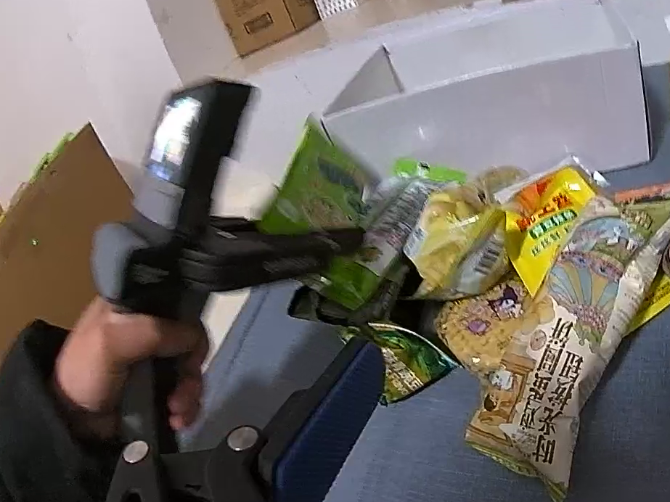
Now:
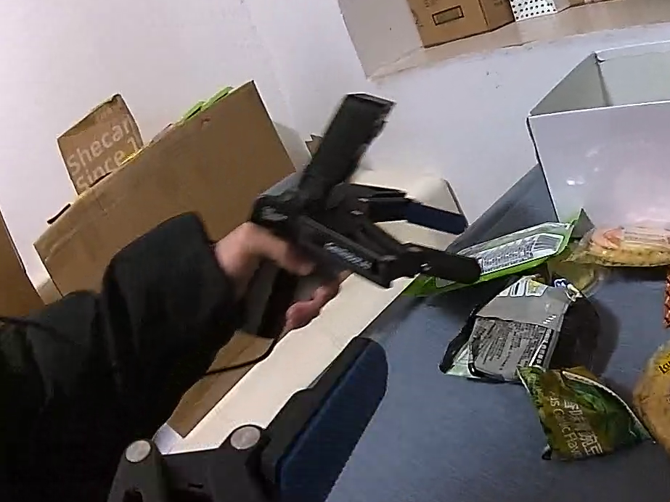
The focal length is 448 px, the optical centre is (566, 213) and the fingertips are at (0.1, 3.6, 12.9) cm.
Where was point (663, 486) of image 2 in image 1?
[476, 401]
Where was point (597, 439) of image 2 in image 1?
[414, 374]
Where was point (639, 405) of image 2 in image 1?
[440, 333]
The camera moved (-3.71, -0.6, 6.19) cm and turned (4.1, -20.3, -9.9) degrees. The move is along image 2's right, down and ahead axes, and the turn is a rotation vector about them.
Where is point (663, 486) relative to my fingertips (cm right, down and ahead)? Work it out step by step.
Same point in image 1: (476, 401)
Lens distortion: too large to triangulate
Estimated depth ≈ 19.8 cm
Right of the camera ≈ 5.0 cm
Down from the camera ≈ 14.2 cm
From the fingertips = (right, down, depth) - fingertips = (5.0, 14.2, 19.8) - (0.1, 3.6, 12.9) = (4.9, 10.6, 6.9) cm
Would the fingertips close on that exact spot? no
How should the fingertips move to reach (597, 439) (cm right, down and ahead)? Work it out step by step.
Same point in image 1: (414, 374)
Lens distortion: too large to triangulate
Estimated depth ≈ 21.6 cm
Right of the camera ≈ 1.7 cm
Down from the camera ≈ 12.1 cm
From the fingertips = (right, down, depth) - fingertips = (1.7, 12.1, 21.6) - (0.1, 3.6, 12.9) = (1.6, 8.5, 8.7) cm
Would the fingertips close on that exact spot? no
